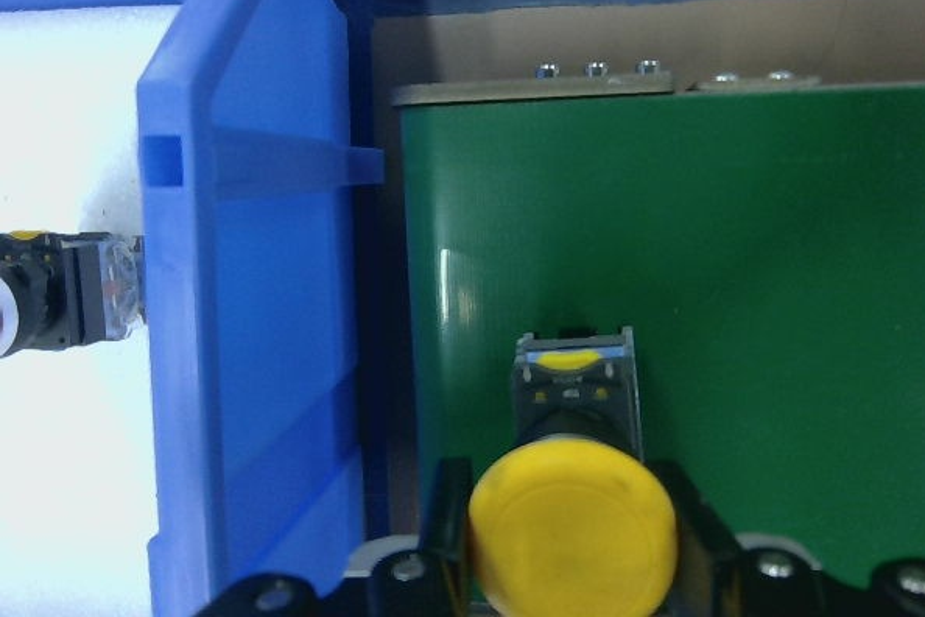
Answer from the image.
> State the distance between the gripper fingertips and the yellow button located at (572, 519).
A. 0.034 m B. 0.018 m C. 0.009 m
A
